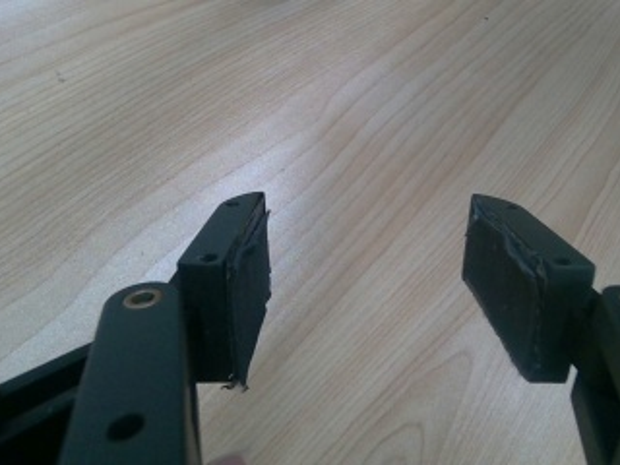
- please estimate depth for the desk at 124,117
Write numbers in words.
- Nineteen centimetres.
- Need depth of the surface at 212,295 from the camera. Write numbers in words.
- Eight centimetres.
- What is the distance between the camera and the surface at 402,33? Write numbers in words.
- Twenty-four centimetres.
